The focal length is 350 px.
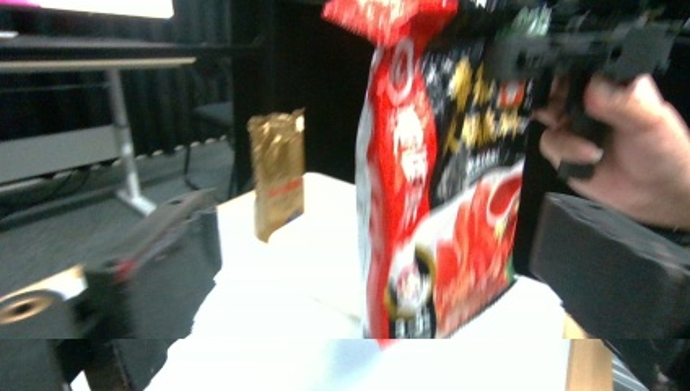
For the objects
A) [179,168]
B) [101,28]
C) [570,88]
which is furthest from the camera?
[179,168]

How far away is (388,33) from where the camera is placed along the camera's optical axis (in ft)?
0.517

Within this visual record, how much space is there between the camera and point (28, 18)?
152.4 cm

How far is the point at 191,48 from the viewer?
45.96 inches

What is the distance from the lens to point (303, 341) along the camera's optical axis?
1.200 feet

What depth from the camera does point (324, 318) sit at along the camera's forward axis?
39.7cm

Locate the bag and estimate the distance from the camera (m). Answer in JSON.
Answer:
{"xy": [440, 202], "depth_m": 0.203}

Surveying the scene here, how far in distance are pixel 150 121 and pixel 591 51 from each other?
240.6 cm

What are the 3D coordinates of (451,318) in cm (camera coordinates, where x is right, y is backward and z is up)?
(6.6, -22.0, -7.6)

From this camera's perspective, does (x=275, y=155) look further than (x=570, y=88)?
Yes

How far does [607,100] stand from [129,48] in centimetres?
118.2

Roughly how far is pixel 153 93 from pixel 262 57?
1130 mm

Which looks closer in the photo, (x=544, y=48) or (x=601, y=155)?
(x=544, y=48)

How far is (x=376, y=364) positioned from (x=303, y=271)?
125mm

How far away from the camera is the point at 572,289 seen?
8.0 centimetres

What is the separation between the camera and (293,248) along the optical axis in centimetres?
41.5

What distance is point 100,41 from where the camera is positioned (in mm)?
1060

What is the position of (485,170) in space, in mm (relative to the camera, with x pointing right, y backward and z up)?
(88, -221, 16)
